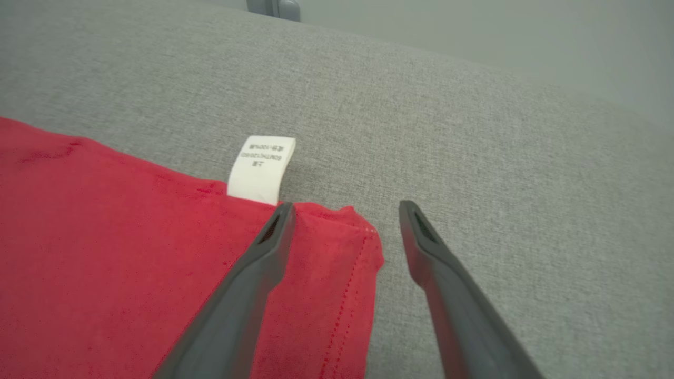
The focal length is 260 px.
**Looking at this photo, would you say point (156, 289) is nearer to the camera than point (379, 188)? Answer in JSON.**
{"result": true}

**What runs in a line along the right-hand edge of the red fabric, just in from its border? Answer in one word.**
Stitching

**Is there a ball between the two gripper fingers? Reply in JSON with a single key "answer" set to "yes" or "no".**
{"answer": "no"}

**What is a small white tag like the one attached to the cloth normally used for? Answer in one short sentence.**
It gives information about the item, such as its material, size or care.

